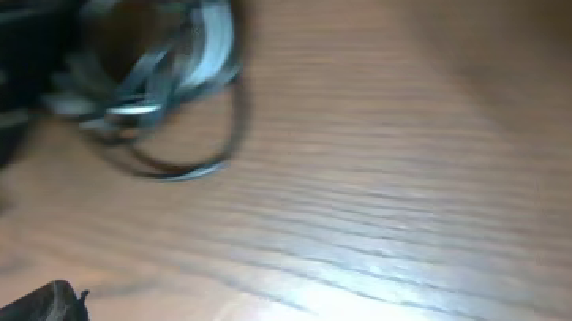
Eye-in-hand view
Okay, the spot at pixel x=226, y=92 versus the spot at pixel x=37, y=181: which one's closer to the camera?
spot at pixel x=226, y=92
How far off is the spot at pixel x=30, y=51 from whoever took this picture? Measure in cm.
23.9
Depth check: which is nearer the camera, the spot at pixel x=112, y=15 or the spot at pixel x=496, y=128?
spot at pixel x=496, y=128
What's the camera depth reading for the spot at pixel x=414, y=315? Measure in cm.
22.3
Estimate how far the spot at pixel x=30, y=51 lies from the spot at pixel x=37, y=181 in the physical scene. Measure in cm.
9.6
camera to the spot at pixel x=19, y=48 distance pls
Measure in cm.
23.3
